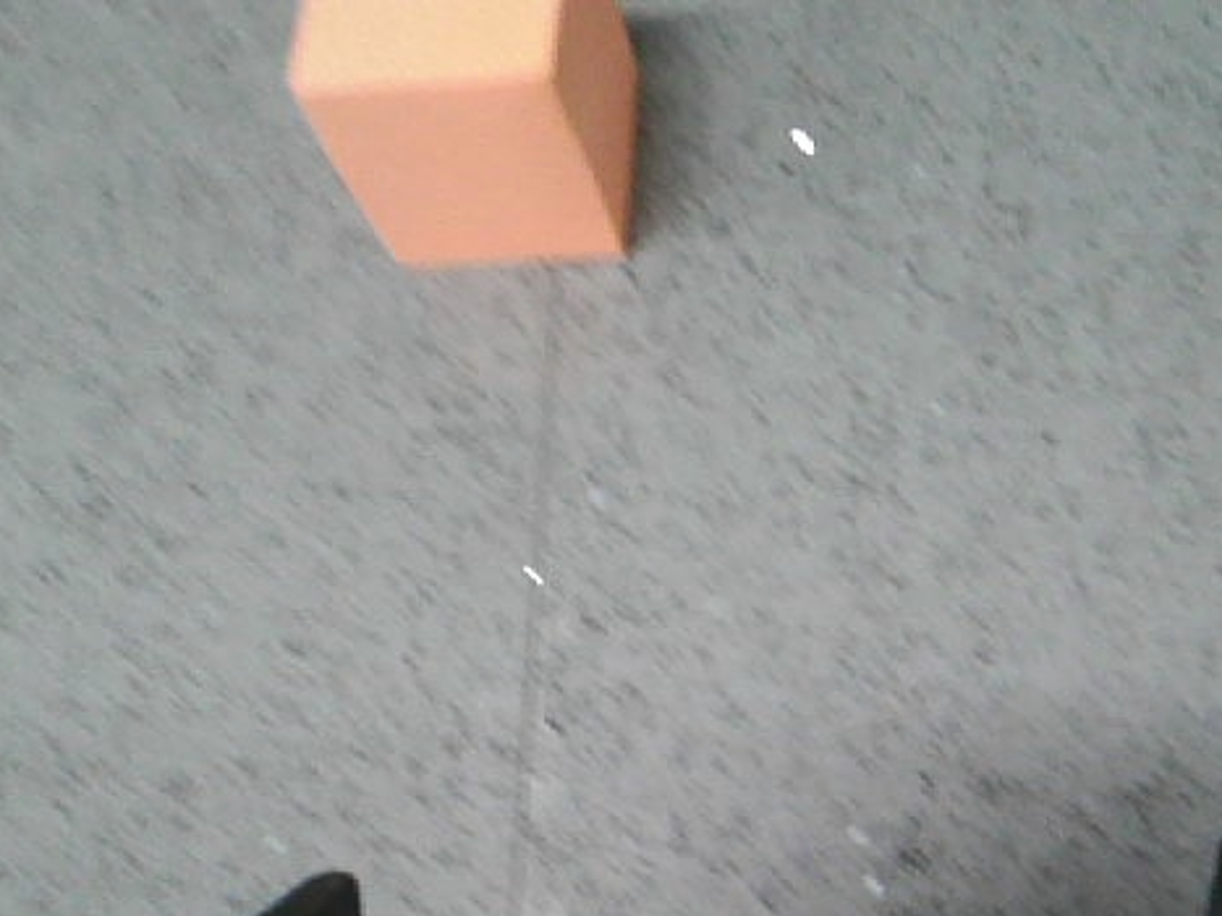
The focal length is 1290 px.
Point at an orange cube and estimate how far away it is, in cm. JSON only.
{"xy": [472, 119], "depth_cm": 28.7}
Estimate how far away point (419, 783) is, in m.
0.285
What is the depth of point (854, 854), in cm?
26.9
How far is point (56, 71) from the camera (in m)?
0.378
